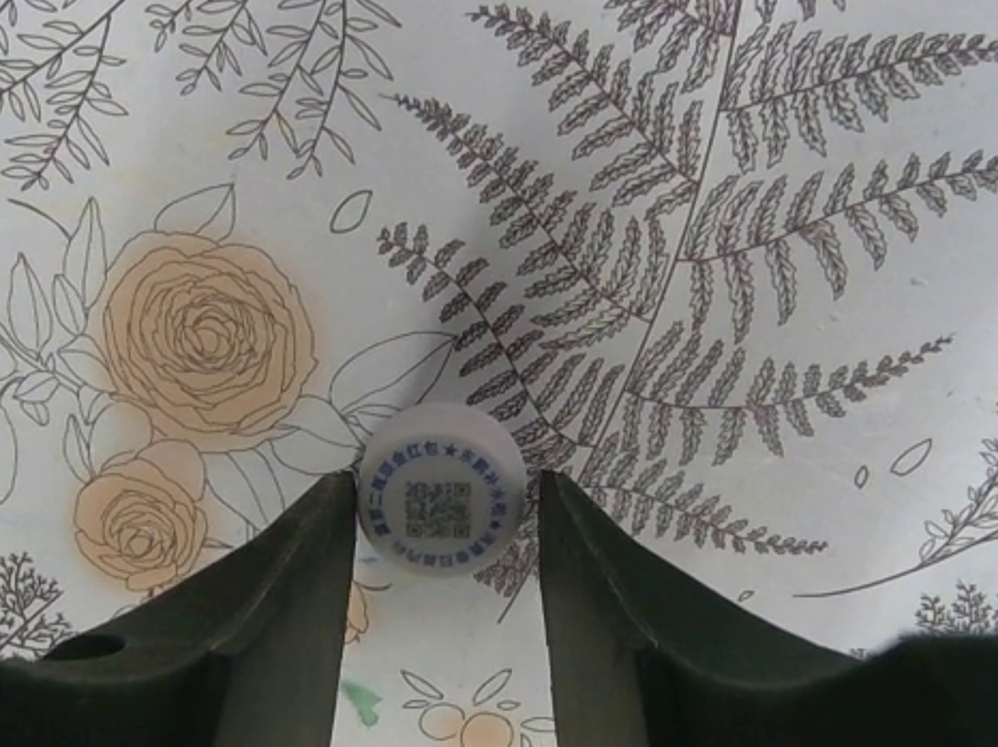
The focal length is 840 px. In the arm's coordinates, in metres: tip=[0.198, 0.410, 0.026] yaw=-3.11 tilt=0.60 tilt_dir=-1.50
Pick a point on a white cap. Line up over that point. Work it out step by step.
White cap: pixel (444, 476)
Where the gripper would land: (444, 492)
Error right in the image ≈ 0.000 m
Error up in the image ≈ 0.005 m
Image right, in the arm's axes = (cos(yaw), sin(yaw)) = (cos(-3.11), sin(-3.11)) = (-1.000, -0.032)
Image up, in the arm's axes = (-sin(yaw), cos(yaw)) = (0.032, -1.000)
Move = error right × image right + error up × image up = 0.000 × (-1.000, -0.032) + 0.005 × (0.032, -1.000) = (0.000, -0.005) m
Target = tip + move = (0.198, 0.410) + (0.000, -0.005) = (0.198, 0.405) m
Length of the move = √(0.000² + (-0.005)²) = 0.005 m
Lined up before the move (within 0.02 m)? 0.005 < 0.02, so yes
